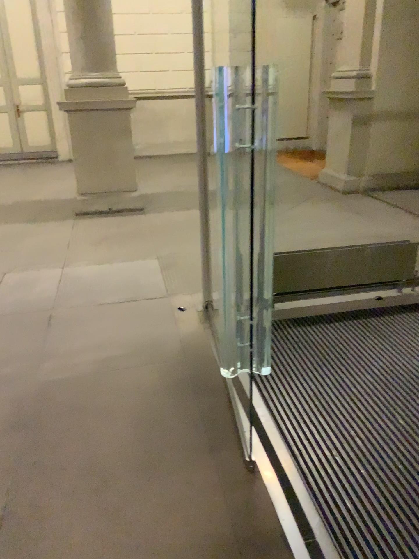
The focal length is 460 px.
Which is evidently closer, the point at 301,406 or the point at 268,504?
the point at 268,504

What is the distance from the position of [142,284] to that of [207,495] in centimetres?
220

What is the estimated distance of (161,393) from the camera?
2430mm

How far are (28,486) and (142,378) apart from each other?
2.72ft

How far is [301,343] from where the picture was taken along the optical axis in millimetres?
2873

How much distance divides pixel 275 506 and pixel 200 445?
437 mm

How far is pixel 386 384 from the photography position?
8.00 feet

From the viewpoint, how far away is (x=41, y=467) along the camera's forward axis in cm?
197

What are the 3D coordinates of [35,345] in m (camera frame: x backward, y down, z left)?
(-2.93, 0.45, 1.10)

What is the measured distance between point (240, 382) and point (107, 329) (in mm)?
1078

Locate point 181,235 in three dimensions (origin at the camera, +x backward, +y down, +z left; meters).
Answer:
(-4.92, -0.40, 0.29)

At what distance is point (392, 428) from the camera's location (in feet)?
6.98

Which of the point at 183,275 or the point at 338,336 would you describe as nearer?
the point at 338,336

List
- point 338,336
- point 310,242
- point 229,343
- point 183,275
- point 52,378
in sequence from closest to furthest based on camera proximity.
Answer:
point 229,343 → point 52,378 → point 338,336 → point 183,275 → point 310,242

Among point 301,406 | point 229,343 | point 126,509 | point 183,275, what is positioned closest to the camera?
point 126,509

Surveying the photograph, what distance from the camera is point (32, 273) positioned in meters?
4.07

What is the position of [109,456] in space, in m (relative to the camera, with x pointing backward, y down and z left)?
(-2.02, 0.80, 0.43)

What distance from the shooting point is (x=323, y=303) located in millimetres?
3242

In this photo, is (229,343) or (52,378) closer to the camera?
(229,343)

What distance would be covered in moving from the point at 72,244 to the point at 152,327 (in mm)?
2039

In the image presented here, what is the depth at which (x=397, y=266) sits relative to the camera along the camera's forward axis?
3.38 m

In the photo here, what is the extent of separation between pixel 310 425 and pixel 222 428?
41 centimetres

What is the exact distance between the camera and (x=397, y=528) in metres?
1.66
